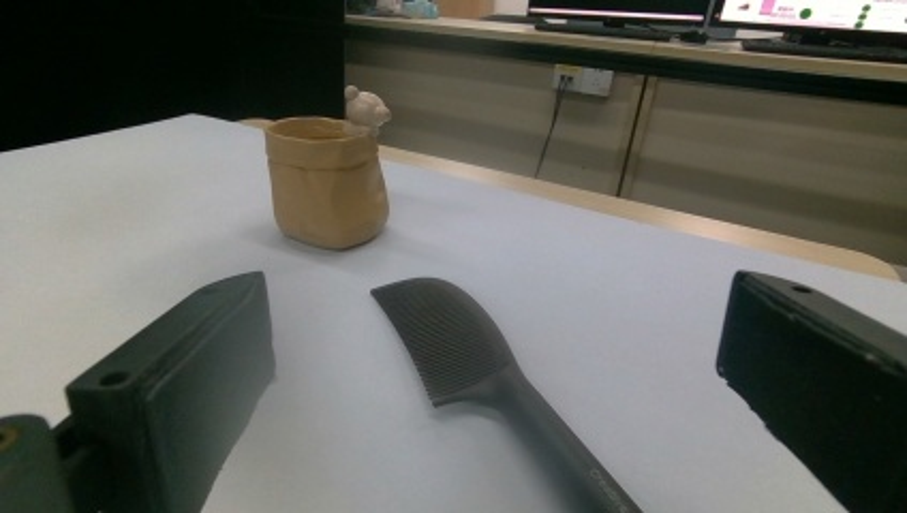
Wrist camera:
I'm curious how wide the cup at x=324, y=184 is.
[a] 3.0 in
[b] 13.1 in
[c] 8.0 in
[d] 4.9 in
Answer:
a
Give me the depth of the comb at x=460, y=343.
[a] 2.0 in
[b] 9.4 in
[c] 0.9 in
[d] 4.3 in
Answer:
b
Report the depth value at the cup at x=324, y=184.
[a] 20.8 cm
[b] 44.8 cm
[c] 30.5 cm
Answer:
c
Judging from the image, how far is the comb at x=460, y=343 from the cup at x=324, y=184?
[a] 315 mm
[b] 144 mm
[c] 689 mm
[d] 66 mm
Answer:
b
